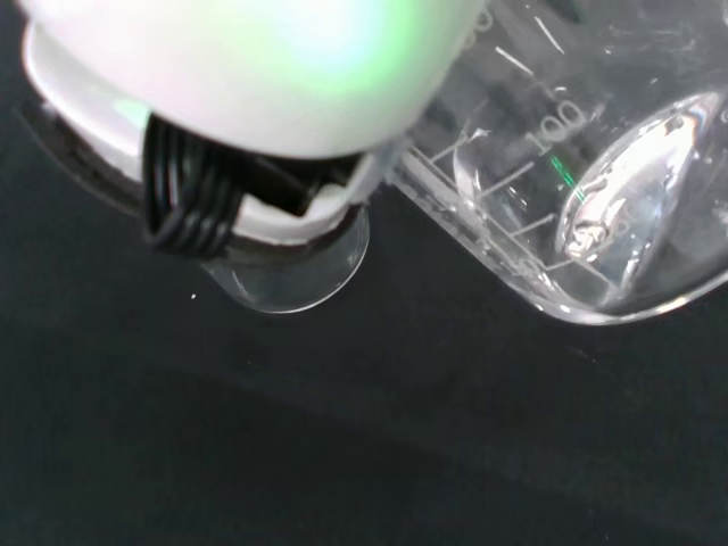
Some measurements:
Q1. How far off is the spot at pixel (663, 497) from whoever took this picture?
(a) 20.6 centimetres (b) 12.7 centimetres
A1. a

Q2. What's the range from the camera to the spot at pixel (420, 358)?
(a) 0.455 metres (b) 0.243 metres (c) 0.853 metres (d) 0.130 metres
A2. b

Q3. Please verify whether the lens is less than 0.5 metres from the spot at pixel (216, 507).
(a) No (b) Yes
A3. b

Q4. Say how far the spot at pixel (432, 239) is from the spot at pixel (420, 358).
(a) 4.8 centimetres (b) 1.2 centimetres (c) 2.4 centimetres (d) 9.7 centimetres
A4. a

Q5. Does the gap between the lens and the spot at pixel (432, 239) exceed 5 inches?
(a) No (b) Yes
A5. b

